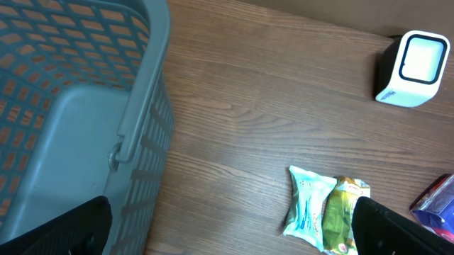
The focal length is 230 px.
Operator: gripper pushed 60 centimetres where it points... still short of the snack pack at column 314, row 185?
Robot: no
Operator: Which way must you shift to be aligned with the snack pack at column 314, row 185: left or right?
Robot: right
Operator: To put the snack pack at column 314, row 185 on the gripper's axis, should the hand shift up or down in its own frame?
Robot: down
